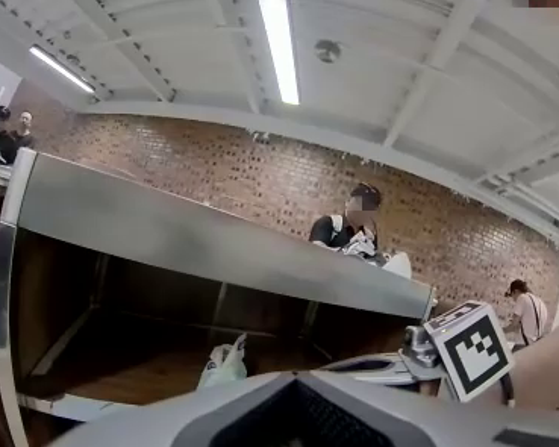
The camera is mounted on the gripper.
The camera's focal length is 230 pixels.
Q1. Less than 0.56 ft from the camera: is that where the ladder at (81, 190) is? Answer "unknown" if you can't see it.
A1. unknown

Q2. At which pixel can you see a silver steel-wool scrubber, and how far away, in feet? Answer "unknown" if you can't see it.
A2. unknown

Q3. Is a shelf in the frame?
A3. yes

